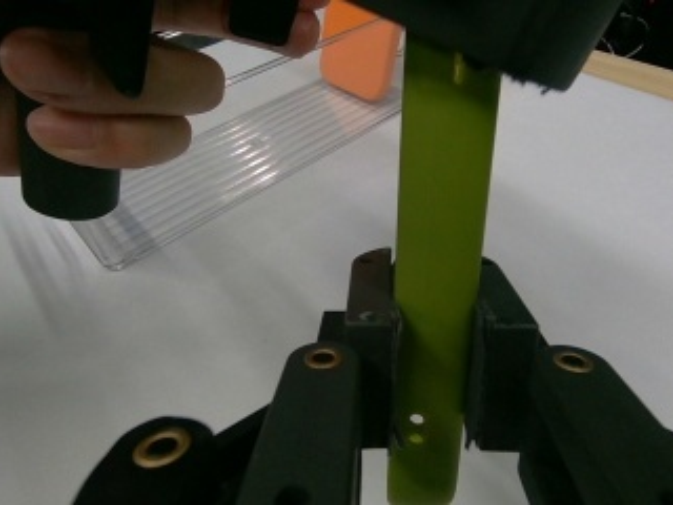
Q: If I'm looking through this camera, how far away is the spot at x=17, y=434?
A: The depth is 204 mm.
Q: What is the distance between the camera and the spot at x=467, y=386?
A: I'd say 83 mm.
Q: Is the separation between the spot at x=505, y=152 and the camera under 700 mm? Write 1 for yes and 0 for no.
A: 1
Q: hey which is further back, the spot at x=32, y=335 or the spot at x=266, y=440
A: That's the spot at x=32, y=335.
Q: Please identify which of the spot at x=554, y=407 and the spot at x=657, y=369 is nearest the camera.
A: Should be the spot at x=554, y=407.
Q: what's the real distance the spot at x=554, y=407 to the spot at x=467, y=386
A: About 25 mm.
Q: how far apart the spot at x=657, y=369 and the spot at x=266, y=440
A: Looks like 188 mm.
